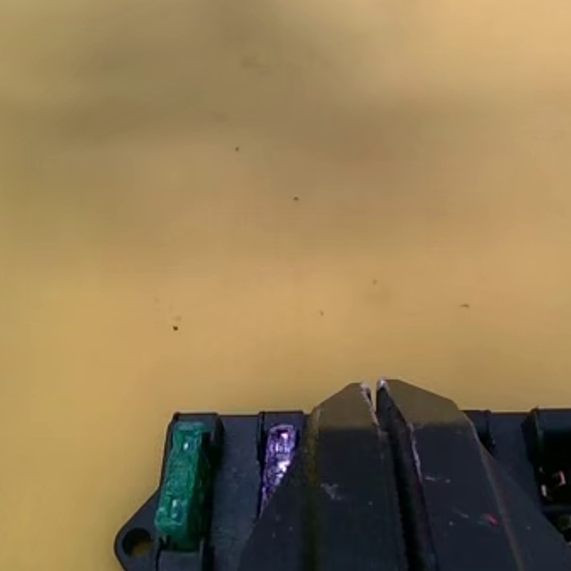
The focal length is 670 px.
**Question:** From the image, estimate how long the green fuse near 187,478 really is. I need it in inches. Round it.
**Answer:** Roughly 1 inch

